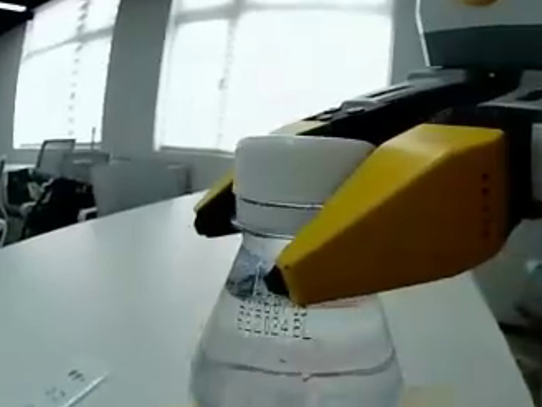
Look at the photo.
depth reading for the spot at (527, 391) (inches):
13.9
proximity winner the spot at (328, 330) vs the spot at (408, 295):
spot at (328, 330)
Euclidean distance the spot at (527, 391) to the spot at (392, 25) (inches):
93.3
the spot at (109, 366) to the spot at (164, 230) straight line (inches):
24.8
